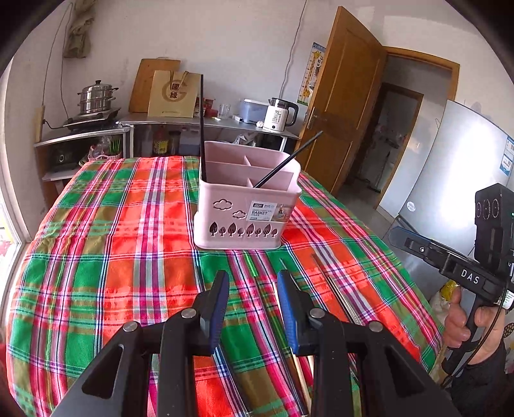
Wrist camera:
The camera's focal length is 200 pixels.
Query: I'm about to grab the pink utensil holder near column 236, row 215. How wide is it? In inches, please. Answer in a sentence.
Result: I'd say 5.5 inches.
Query: How far is the paper bag near column 173, row 93 from me, looking through this camera? In inches, please. Tell me briefly.
Result: Somewhere near 38.1 inches.
Query: The kettle near column 275, row 120 and the pink utensil holder near column 236, row 215: which one is nearer to the camera? Tell me briefly.
Result: Going with the pink utensil holder.
